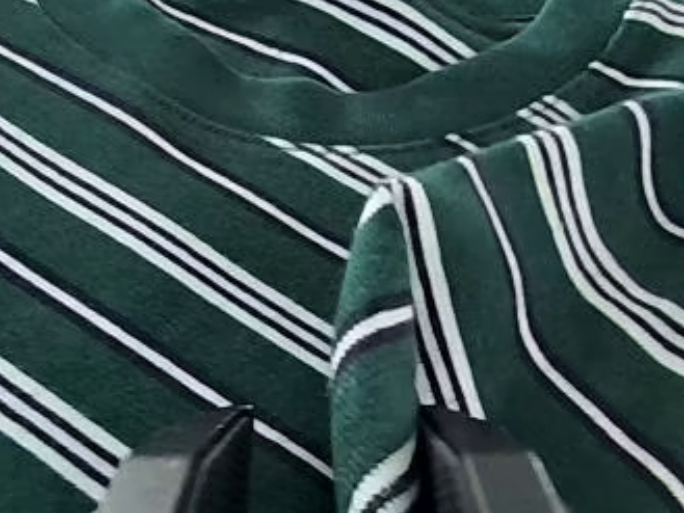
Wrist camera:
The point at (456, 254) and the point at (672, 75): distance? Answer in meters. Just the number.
0.083
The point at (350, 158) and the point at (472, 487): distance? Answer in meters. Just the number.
0.097
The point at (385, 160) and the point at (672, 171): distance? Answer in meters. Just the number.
0.060
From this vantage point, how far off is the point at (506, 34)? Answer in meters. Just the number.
0.167
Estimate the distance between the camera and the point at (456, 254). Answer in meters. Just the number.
0.117
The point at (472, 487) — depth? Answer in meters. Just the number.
0.067
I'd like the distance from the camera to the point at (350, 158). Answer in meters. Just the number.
0.150
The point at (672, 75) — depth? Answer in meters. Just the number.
0.161
